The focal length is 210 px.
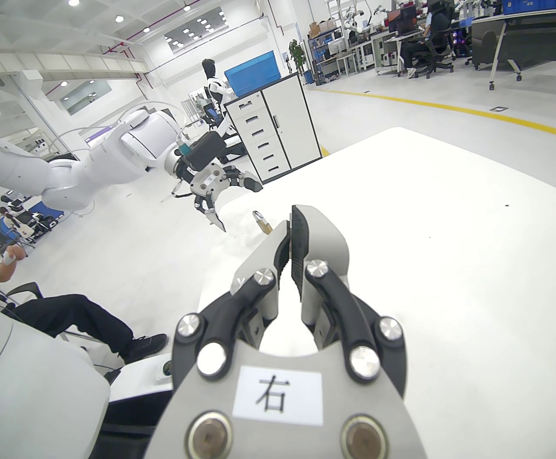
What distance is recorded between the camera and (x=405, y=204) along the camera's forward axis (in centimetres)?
36.0

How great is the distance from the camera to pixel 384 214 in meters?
0.361

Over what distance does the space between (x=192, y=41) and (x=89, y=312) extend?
22.442 ft

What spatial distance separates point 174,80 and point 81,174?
22.144 feet

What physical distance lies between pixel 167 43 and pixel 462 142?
22.762ft

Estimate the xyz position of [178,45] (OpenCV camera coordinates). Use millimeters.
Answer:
(-2713, -4509, 5243)

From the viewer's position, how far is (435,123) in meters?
2.196

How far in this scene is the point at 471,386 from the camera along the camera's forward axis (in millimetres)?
161

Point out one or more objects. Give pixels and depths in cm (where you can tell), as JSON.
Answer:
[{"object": "white drawer cabinet", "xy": [278, 125]}, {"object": "padlock", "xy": [262, 221], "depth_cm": 44.8}]

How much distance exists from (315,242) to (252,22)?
7255mm

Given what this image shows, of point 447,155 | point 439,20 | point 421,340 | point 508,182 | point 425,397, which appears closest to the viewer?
point 425,397

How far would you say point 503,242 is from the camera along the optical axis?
240 mm

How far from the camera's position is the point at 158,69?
210.92 inches

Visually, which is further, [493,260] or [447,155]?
[447,155]

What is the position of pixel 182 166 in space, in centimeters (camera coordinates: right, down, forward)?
(-19.2, -9.8, 40.4)

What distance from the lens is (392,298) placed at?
9.79 inches

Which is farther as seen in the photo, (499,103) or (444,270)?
(499,103)

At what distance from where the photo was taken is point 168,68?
211.56 inches
